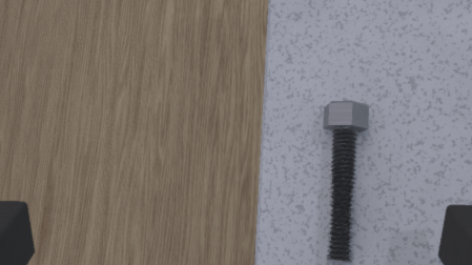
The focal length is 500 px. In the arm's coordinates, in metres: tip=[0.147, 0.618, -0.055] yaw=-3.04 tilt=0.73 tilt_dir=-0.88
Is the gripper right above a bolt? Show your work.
Bolt: pixel (344, 164)
Going straight down, the gripper lands at: (293, 229)
Error right in the image ≈ 0.020 m
Error up in the image ≈ 0.019 m
Image right, in the arm's axes = (cos(yaw), sin(yaw)) = (cos(-3.04), sin(-3.04)) = (-0.995, -0.101)
Image up, in the arm's axes = (-sin(yaw), cos(yaw)) = (0.101, -0.995)
Move = error right × image right + error up × image up = 0.020 × (-0.995, -0.101) + 0.019 × (0.101, -0.995) = (-0.018, -0.021) m
New position = tip + move = (0.147, 0.618) + (-0.018, -0.021) = (0.129, 0.597) m
Distance to move = √((-0.018)² + (-0.021)²) = 0.028 m
Lined up (within 0.02 m)? 0.028 ≥ 0.02, so no
